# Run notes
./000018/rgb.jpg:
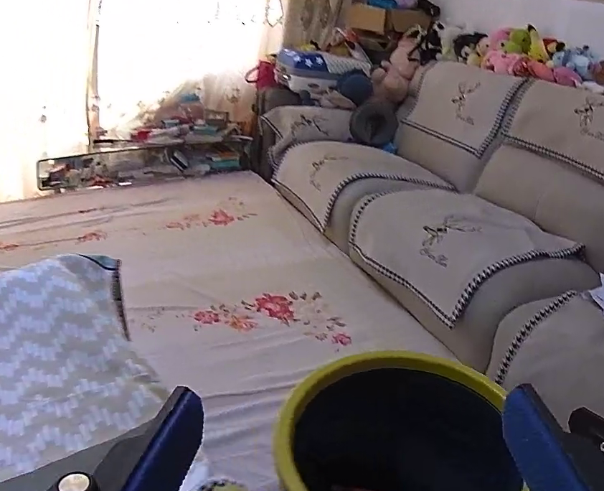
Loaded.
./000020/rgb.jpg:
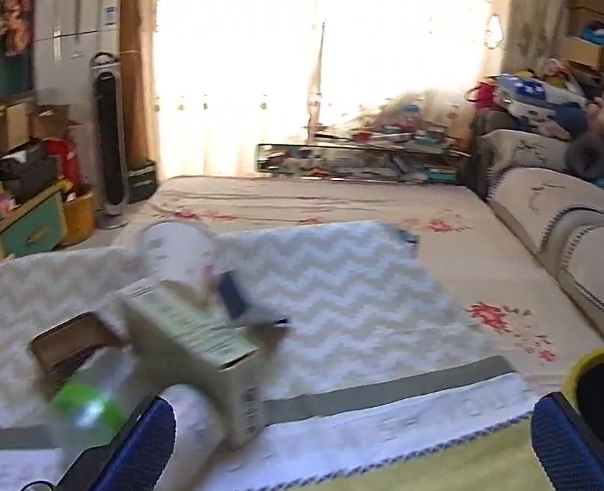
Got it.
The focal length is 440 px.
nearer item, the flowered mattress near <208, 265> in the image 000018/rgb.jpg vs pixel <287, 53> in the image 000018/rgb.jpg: flowered mattress near <208, 265> in the image 000018/rgb.jpg
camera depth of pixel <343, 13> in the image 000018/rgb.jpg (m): 2.77
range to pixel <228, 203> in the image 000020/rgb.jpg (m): 2.21
